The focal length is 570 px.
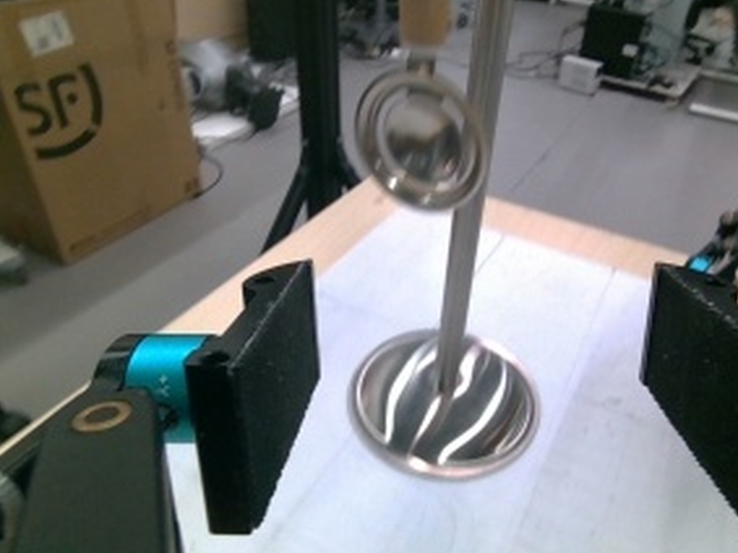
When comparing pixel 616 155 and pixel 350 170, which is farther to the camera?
pixel 616 155

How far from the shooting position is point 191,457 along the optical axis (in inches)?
15.85

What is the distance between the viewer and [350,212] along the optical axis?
0.687 metres

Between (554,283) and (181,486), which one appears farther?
(554,283)

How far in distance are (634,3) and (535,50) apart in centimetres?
71.7

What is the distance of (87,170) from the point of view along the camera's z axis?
5.183ft

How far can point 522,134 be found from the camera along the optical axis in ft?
7.868

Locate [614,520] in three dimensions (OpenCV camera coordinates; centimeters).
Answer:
(16.2, 16.1, 35.8)

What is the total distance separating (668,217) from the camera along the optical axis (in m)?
1.860

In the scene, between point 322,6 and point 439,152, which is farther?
point 322,6

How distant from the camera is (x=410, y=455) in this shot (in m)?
0.395

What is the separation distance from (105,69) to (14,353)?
0.736m

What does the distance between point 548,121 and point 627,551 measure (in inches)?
95.97

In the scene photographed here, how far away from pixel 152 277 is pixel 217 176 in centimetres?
59.4

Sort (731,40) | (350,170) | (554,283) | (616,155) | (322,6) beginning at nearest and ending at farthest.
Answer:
(554,283) → (322,6) → (350,170) → (616,155) → (731,40)

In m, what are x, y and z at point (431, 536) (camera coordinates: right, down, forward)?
(0.040, 0.163, 0.354)

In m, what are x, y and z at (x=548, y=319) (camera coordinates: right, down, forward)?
(0.169, 0.040, 0.516)

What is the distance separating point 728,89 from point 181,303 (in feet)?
10.140

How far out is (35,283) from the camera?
1578mm

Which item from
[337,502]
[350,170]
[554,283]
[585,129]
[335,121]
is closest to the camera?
[337,502]

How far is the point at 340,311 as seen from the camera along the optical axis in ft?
1.714

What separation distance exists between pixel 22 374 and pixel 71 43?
78.3 cm

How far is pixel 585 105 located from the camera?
8.833ft
